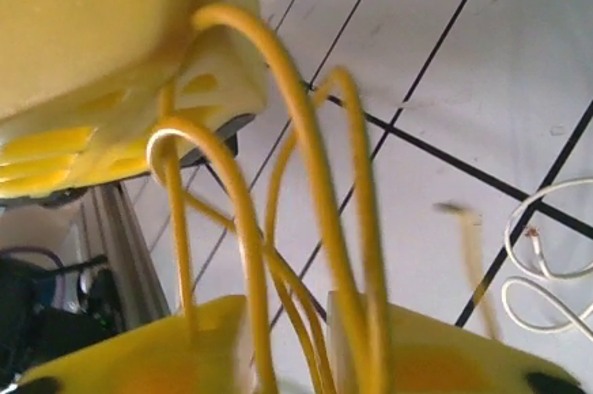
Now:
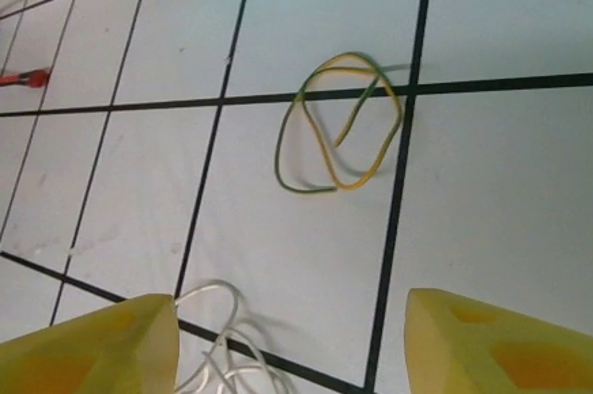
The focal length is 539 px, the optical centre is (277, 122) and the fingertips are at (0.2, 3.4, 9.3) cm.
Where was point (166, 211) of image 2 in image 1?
[548, 88]
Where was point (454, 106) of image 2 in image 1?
out of view
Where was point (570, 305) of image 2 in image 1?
out of view
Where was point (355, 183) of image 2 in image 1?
out of view
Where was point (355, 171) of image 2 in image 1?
out of view
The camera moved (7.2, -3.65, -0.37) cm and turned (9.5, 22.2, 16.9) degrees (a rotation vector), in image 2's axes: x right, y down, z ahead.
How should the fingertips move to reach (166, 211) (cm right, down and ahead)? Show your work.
Same point in image 1: (548, 88)
Lens distortion: small
Corrected for the turn = (548, 88) rotated by (-9.5, -22.2, -16.9) degrees = (315, 136)
Parallax in x = 315 - 166 = 149 px
Pixels from centre = 315 - 277 = 38 px
Depth = (focal length * move right - pixels from centre * move ahead) / parallax = (539 * 7.2 - 38 * (-0.37)) / 149 = (3880.8 - (-14.06)) / 149 = 3894.86 / 149 = 26.1 cm
Right of the camera = (x - centre x) * depth / focal length = (166 - 277) * 26.1 / 539 = -5.4 cm
Down from the camera = (y - centre y) * depth / focal length = (211 - 122) * 26.1 / 539 = 4.3 cm
Offset = (right, down, depth) - fingertips = (-5.4, 4.3, 26.1) - (0.2, 3.4, 9.3) = (-5.6, 0.9, 16.8) cm
If I closed now, would that point be between the fingertips? no
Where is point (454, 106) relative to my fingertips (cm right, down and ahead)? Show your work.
Same point in image 1: out of view, so can't triangulate
Depth: about 17.4 cm
Right of the camera = (x - centre x) * depth / focal length = (454 - 277) * 17.4 / 539 = 5.7 cm
Down from the camera = (y - centre y) * depth / focal length = (106 - 122) * 17.4 / 539 = -0.5 cm
Offset = (right, down, depth) - fingertips = (5.7, -0.5, 17.4) - (0.2, 3.4, 9.3) = (5.5, -3.9, 8.1) cm
If I closed now, would that point be between the fingertips? no
